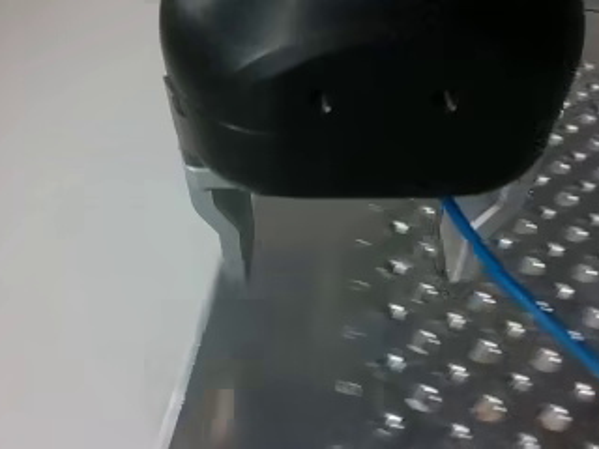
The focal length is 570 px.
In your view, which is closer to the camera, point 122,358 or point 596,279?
point 122,358

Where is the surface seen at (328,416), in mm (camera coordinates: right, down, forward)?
(9, 57, 166)

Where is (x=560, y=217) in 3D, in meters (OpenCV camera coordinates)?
(0.105, -0.003, 0.229)

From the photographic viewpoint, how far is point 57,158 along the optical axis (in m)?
0.243

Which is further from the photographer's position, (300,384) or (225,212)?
(300,384)

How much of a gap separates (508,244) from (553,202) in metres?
0.035

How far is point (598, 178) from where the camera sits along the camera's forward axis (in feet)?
0.814

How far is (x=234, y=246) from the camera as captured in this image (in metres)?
0.157

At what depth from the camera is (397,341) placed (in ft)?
0.607

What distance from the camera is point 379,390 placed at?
173 millimetres

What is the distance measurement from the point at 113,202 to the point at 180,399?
0.092 m

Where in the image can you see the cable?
(551, 317)

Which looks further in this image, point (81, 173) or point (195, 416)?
point (81, 173)

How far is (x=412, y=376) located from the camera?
17.7cm

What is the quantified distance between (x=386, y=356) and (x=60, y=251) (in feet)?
0.398

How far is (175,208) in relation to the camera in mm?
225

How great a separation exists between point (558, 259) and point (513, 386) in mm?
61

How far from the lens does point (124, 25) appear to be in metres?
0.335
